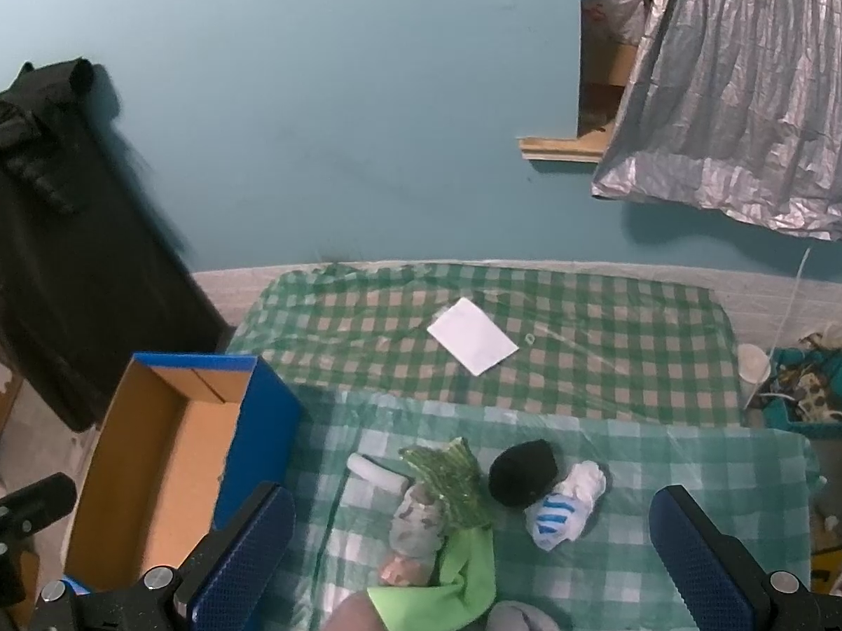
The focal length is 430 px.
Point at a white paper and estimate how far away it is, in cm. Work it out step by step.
Pixel: (473, 335)
Edge pixels: (453, 357), (491, 318)
Size in the image = sqrt((491 - 453)^2 + (357 - 318)^2) = 54 px
Actual size: about 12.0 cm
Depth = focal length * actual size / size in the image = 430 * 12.0 / 54 = 95.6 cm
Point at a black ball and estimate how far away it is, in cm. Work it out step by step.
Pixel: (524, 470)
Edge pixels: (491, 494), (555, 454)
Size in the image = sqrt((555 - 491)^2 + (494 - 454)^2) = 75 px
Actual size: about 7.2 cm
Depth = focal length * actual size / size in the image = 430 * 7.2 / 75 = 41.3 cm
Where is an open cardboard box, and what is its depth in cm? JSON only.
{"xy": [165, 461], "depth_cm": 47.2}
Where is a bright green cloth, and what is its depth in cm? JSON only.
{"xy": [450, 597], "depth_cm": 34.5}
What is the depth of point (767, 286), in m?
0.905
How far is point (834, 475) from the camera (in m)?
0.974
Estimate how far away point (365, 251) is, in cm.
101.1
